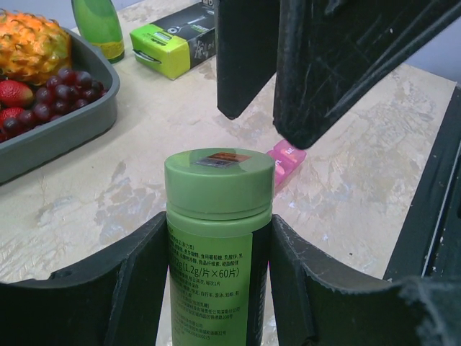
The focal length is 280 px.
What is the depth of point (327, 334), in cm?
6.0
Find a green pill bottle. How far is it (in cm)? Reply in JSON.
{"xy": [220, 189], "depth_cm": 10.4}
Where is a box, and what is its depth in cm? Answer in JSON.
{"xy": [176, 42], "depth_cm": 46.7}
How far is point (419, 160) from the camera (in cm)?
40.7
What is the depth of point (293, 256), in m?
0.090
